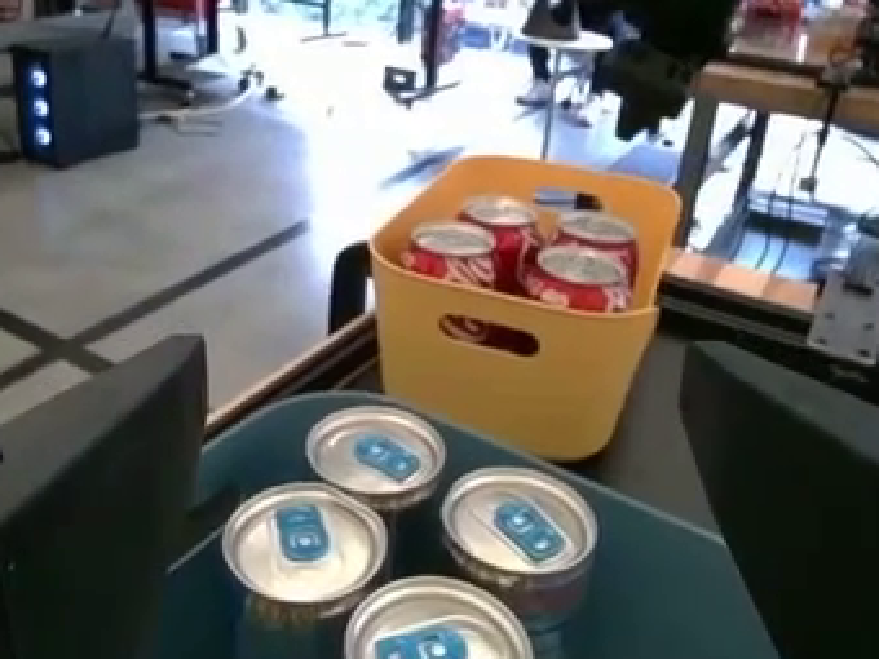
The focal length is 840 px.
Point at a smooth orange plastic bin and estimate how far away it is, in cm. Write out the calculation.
Pixel: (539, 399)
Endpoints: (372, 273), (653, 331)
Size in pixels = √((653 - 372)² + (331 - 273)²) = 287 px
True size ≈ 16.8 cm
Depth = focal length · true size / size in pixels = 840 · 16.8 / 287 = 49.2 cm
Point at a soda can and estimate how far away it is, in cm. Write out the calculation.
Pixel: (590, 228)
Endpoints: (562, 220), (638, 253)
Size in pixels = √((638 - 562)² + (253 - 220)²) = 83 px
True size ≈ 5.4 cm
Depth = focal length · true size / size in pixels = 840 · 5.4 / 83 = 54.7 cm
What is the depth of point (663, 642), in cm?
32.1
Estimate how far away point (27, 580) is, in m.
0.063
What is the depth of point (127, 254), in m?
2.685
